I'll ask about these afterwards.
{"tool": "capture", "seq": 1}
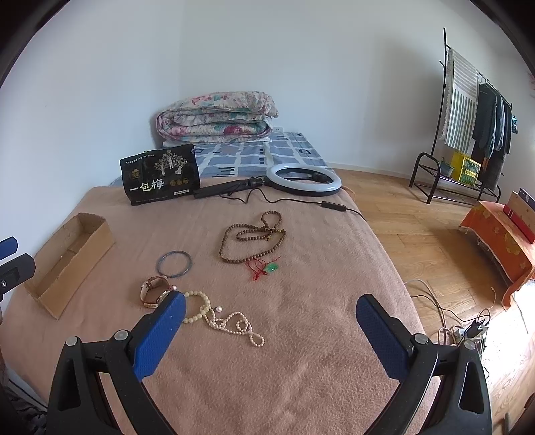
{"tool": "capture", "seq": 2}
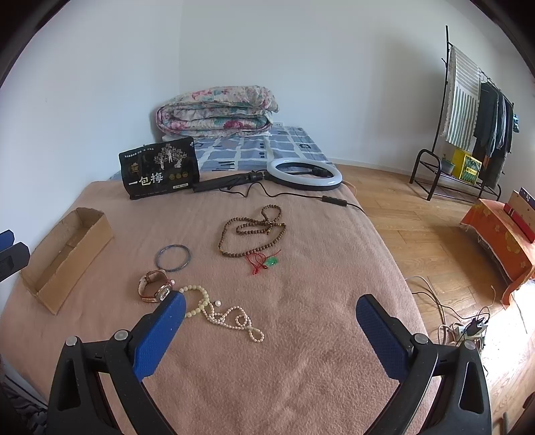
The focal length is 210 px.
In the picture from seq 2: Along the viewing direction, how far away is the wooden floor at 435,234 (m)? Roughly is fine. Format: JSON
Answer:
{"value_m": 0.99}
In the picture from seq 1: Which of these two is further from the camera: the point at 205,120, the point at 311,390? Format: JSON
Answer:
{"value": "point at 205,120"}
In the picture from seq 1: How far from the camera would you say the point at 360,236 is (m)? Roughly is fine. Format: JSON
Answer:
{"value_m": 0.45}
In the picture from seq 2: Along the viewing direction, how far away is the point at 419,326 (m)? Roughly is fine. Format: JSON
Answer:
{"value_m": 0.25}
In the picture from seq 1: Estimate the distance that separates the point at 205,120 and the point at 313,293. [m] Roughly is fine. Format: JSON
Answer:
{"value_m": 1.16}
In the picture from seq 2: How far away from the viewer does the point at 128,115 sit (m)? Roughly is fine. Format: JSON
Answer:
{"value_m": 0.77}
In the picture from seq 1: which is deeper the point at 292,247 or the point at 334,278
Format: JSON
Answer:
{"value": "point at 292,247"}
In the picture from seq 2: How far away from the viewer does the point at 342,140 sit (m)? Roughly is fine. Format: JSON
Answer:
{"value_m": 1.61}
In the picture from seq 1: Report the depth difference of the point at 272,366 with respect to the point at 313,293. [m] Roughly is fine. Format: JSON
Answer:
{"value_m": -0.10}
